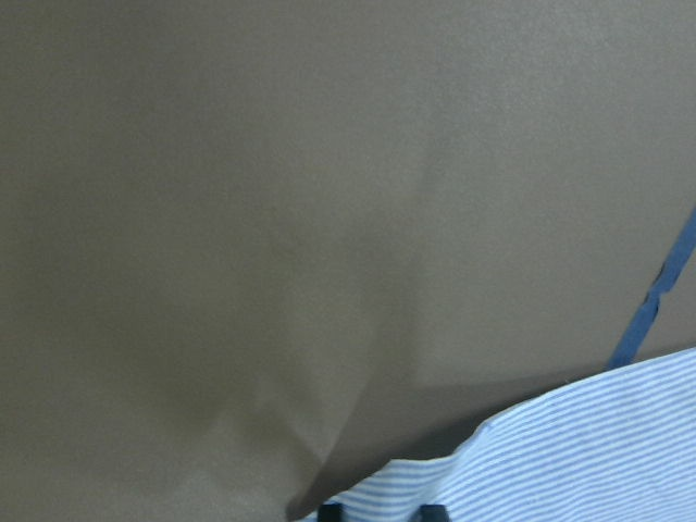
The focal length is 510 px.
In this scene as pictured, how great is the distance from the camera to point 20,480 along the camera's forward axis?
0.134 metres

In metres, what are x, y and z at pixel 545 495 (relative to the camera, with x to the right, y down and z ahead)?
(0.067, 0.079, 0.173)

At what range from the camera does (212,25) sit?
13.6 centimetres

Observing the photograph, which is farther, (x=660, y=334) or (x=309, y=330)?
(x=660, y=334)

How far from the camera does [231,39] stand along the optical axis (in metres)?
0.138

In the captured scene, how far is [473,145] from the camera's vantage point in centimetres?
16.1

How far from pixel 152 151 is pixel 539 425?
14.9 centimetres

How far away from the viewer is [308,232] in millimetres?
149

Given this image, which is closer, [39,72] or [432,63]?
[39,72]

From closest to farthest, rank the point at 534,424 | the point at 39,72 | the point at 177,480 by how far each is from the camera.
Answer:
the point at 39,72
the point at 177,480
the point at 534,424

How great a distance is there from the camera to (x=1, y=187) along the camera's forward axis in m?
0.126

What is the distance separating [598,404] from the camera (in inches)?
7.06

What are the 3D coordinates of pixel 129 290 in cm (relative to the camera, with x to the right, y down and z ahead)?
(-5.9, 0.7, 13.8)

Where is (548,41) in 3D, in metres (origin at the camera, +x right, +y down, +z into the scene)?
(0.066, -0.073, 0.166)

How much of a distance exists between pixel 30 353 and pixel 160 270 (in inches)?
1.53

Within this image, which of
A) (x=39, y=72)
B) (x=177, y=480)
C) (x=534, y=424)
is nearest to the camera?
(x=39, y=72)

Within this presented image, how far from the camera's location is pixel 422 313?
16.1cm

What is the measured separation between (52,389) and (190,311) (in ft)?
0.134

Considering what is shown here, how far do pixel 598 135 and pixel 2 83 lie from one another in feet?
0.588

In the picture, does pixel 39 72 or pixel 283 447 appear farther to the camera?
pixel 283 447

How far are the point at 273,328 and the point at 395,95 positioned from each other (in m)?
0.079

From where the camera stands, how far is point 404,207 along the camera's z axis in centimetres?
15.5

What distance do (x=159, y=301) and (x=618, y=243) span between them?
157mm
